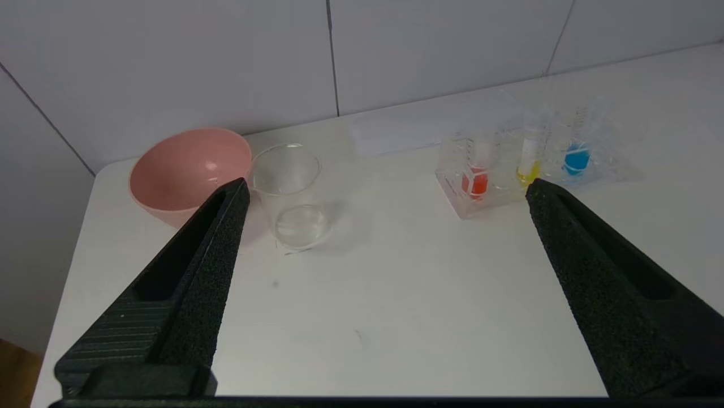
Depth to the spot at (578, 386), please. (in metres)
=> 0.344 metres
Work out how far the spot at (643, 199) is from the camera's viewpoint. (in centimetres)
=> 48.2 centimetres
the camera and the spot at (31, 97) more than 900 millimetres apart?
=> no
